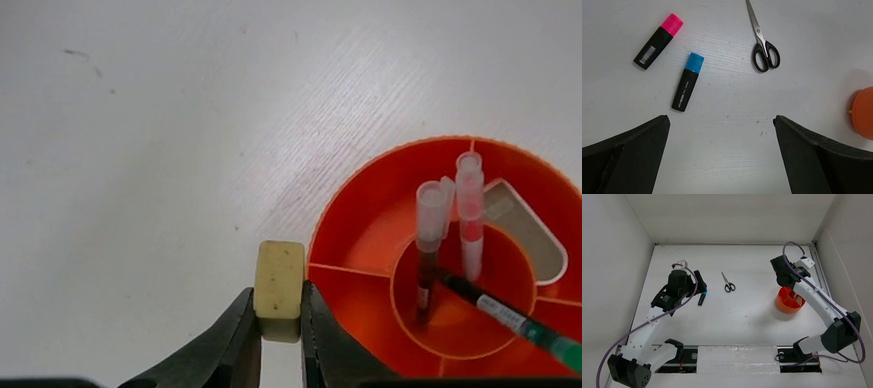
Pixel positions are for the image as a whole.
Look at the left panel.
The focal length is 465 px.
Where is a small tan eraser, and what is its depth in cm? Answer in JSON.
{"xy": [280, 280], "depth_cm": 12.5}
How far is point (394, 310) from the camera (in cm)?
20.6
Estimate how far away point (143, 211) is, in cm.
36.1
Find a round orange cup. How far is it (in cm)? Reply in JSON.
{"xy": [349, 204], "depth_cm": 25.2}
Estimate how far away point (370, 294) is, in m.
0.25
